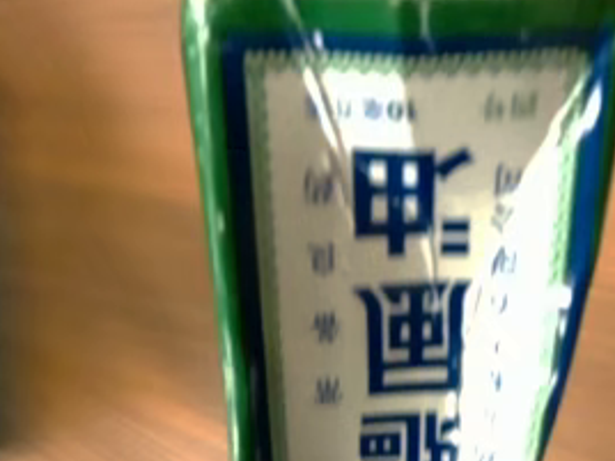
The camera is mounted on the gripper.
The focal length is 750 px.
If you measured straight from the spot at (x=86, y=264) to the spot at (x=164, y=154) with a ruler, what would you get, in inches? 4.5 in.
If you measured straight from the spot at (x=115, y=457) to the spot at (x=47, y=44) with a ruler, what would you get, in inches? 11.2 in.
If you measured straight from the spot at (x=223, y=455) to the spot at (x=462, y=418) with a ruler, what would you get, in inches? 16.4 in.
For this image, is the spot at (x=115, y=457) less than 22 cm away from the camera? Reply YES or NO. NO.
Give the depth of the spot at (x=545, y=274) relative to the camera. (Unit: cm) 5.9 cm.
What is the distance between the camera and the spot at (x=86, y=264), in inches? 20.4 in.
